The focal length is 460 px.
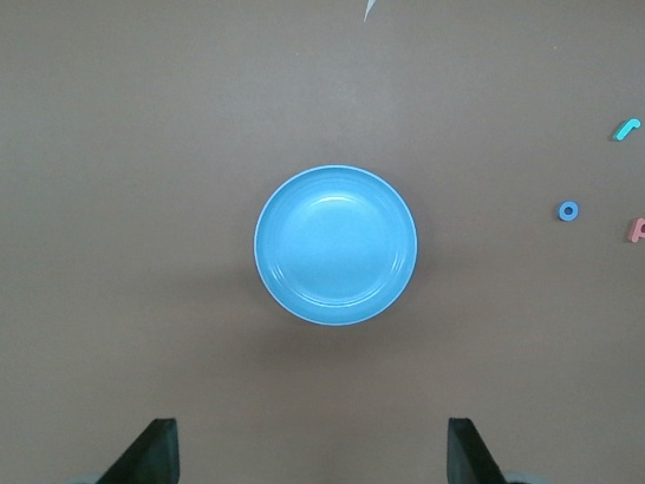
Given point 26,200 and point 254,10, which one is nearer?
point 254,10

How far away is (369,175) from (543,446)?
17.93 inches

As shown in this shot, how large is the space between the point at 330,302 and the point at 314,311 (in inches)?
0.87

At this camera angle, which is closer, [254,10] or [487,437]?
[254,10]

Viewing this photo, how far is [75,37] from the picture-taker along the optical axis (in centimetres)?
54.7

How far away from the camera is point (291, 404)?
613mm

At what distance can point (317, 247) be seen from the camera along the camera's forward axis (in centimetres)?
57.4

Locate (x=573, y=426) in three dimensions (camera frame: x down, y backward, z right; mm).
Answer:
(260, -616, 352)

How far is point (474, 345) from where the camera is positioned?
599mm

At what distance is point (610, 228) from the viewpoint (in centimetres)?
57.5

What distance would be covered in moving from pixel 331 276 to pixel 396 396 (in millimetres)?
190

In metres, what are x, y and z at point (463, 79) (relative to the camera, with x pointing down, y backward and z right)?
(-0.196, -0.550, 0.171)

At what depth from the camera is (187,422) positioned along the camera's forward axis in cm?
61.8

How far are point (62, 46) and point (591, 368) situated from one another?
2.571ft

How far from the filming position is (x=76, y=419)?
618 mm

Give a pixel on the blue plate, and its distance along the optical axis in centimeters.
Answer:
(336, 246), 57.3 centimeters

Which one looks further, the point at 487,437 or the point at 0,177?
the point at 487,437

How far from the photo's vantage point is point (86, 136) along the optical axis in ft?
1.85
